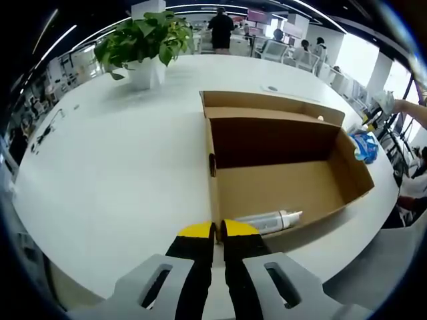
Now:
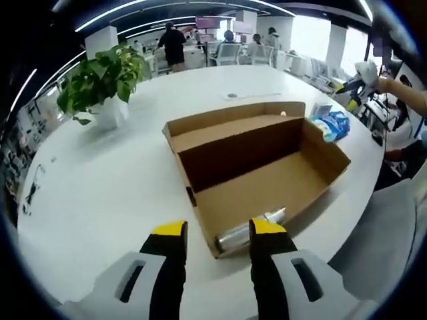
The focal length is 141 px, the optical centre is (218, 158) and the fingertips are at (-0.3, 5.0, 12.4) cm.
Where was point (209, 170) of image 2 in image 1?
[237, 148]
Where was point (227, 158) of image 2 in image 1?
[258, 141]
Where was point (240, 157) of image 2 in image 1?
[271, 145]
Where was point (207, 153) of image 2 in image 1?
[240, 128]
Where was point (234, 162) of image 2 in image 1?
[263, 148]
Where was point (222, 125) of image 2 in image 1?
[258, 109]
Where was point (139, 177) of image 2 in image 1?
[161, 139]
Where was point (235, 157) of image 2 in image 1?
[266, 143]
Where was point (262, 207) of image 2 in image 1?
[279, 203]
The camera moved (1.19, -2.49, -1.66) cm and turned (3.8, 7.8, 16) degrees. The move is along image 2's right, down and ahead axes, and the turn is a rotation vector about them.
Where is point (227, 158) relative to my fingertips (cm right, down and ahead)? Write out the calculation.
In image 1: (258, 141)
Lens distortion: small
With the camera's turn undone = (258, 141) rotated by (-3.8, -7.8, -16) degrees = (233, 143)
Parallax in y = 143 - 158 = -15 px
Pixels from centre = 143 - 158 = -15 px
Depth = (focal length * move down - pixels from centre * move ahead) / parallax = (141 * (-2.49) - (-15) * (-1.66)) / (-15) = (-351.09 - 24.9) / (-15) = -375.99 / (-15) = 25.1 cm
Right of the camera = (x - centre x) * depth / focal length = (227 - 218) * 25.1 / 141 = 1.6 cm
Down from the camera = (y - centre y) * depth / focal length = (158 - 158) * 25.1 / 141 = 0.0 cm
From the fingertips = (right, down, depth) - fingertips = (1.6, 0.0, 25.1) - (-0.3, 5.0, 12.4) = (1.9, -5.0, 12.7) cm
Between the fingers? no
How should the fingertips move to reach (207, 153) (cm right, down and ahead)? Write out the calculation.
In image 1: (240, 128)
Lens distortion: small
With the camera's turn undone = (240, 128) rotated by (-3.8, -7.8, -16) degrees = (213, 136)
Parallax in y = 136 - 153 = -17 px
Pixels from centre = 136 - 158 = -22 px
Depth = (focal length * move down - pixels from centre * move ahead) / parallax = (141 * (-2.49) - (-22) * (-1.66)) / (-17) = (-351.09 - 36.52) / (-17) = -387.61 / (-17) = 22.8 cm
Right of the camera = (x - centre x) * depth / focal length = (207 - 218) * 22.8 / 141 = -1.8 cm
Down from the camera = (y - centre y) * depth / focal length = (153 - 158) * 22.8 / 141 = -0.8 cm
From the fingertips = (right, down, depth) - fingertips = (-1.8, -0.8, 22.8) - (-0.3, 5.0, 12.4) = (-1.5, -5.8, 10.4) cm
Between the fingers? no
